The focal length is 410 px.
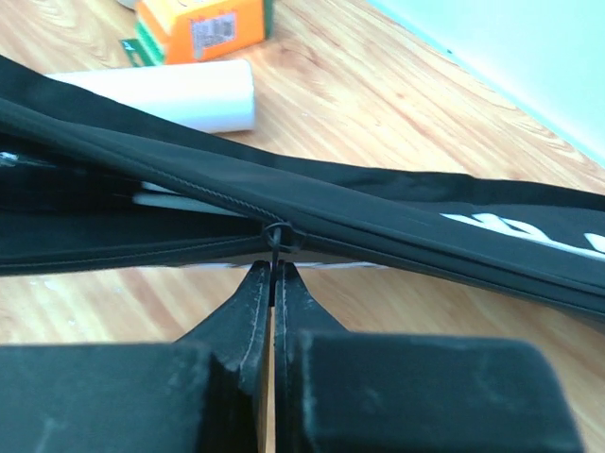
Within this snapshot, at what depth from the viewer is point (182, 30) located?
1.311ft

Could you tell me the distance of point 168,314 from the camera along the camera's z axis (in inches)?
12.26

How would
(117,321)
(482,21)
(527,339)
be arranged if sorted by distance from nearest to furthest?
(117,321) → (527,339) → (482,21)

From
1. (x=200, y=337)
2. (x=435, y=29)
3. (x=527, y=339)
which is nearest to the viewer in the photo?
(x=200, y=337)

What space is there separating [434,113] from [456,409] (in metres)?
0.460

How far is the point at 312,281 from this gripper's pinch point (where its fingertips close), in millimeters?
196

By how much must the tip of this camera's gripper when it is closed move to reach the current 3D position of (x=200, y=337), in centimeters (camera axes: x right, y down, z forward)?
(-0.4, 0.5, -6.7)

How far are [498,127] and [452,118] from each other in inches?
1.99

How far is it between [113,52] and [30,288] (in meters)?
0.281

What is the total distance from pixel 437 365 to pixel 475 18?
543 mm

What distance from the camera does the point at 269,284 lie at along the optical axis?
0.119 metres

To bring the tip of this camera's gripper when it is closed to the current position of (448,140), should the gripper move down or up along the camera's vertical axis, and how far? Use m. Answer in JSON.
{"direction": "up", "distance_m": 0.108}

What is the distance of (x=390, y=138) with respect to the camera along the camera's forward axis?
0.427 m

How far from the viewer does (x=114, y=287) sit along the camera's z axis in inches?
12.43

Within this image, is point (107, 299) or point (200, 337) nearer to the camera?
point (200, 337)

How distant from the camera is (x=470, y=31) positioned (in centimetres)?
49.1

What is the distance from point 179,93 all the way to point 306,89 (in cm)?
15.3

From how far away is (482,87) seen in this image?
481mm

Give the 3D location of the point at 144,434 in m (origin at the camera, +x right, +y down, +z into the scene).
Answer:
(-0.012, 0.016, 0.029)

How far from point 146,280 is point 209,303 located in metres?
0.055

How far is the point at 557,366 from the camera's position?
33.3 centimetres

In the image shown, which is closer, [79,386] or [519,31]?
[79,386]

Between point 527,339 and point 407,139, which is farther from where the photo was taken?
point 407,139

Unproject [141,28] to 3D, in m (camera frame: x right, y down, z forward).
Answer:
(-0.178, -0.218, 0.430)

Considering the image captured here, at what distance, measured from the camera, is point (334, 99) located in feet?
1.456

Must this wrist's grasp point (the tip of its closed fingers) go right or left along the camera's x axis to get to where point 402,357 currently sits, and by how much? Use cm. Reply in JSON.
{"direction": "right", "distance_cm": 2.5}

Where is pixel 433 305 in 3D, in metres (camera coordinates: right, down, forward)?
(0.108, 0.066, 0.345)
